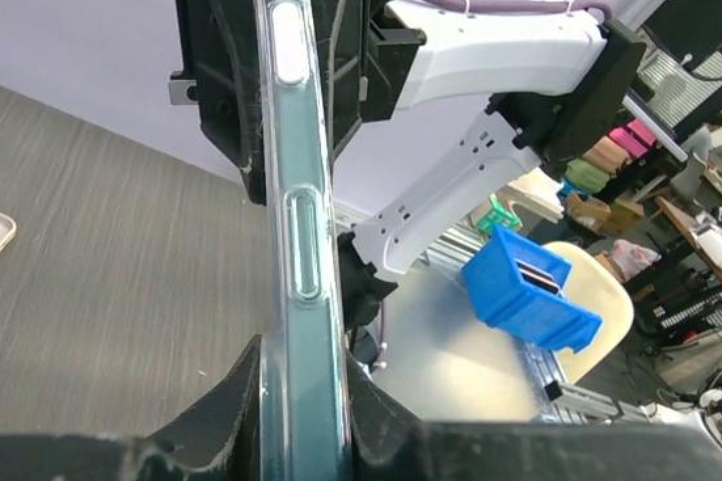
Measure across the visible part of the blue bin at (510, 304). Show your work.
Physical size ≈ 24.9 cm
Opposite edges: (468, 262), (598, 327)
Size in pixels = √((598 − 468)² + (327 − 262)²) = 145 px
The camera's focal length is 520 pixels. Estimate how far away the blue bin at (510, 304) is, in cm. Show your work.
Depth = focal length × physical size ÷ size in pixels = 520 × 24.9 ÷ 145 = 89.3 cm
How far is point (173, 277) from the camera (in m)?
0.60
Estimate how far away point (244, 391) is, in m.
0.10
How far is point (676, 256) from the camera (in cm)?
308.1
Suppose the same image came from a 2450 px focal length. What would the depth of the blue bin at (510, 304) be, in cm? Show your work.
Depth = focal length × physical size ÷ size in pixels = 2450 × 24.9 ÷ 145 = 420.7 cm
